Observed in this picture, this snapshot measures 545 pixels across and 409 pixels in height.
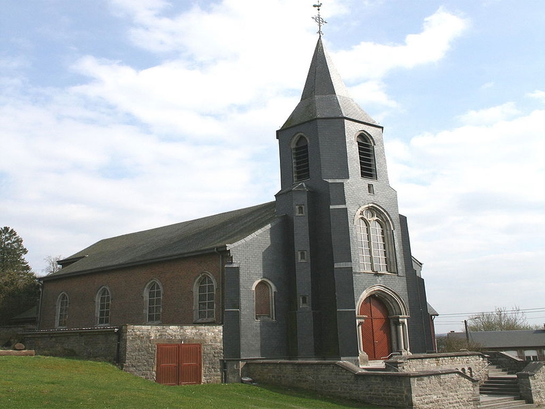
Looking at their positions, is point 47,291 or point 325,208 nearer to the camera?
point 325,208

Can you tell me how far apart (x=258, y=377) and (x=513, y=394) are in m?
10.5

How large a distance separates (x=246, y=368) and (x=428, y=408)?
7587 millimetres

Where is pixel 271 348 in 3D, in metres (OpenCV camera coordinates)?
(-0.03, 6.17, 22.72)

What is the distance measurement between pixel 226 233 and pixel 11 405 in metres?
15.2

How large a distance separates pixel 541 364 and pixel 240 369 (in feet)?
41.4

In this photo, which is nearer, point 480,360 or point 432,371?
point 432,371

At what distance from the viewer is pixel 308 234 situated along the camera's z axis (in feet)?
80.8

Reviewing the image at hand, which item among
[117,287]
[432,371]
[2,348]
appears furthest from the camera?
[117,287]

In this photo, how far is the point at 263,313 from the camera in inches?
912

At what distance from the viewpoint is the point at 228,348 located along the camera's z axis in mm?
21531

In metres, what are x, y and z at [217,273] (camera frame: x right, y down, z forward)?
(-2.48, 3.12, 23.83)

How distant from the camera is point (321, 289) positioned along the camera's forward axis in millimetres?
23875

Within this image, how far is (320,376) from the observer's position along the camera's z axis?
18859 millimetres

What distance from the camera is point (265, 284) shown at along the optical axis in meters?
23.6

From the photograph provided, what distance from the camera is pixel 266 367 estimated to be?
20828 mm

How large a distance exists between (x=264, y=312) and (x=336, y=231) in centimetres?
479

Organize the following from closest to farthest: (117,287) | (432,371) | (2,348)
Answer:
(432,371) < (2,348) < (117,287)

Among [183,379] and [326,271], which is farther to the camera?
[326,271]

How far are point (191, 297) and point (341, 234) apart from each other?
7658 mm

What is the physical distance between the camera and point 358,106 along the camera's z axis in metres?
28.0

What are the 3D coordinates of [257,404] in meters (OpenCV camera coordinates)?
(-0.45, 6.19, 16.42)

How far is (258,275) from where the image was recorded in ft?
76.4
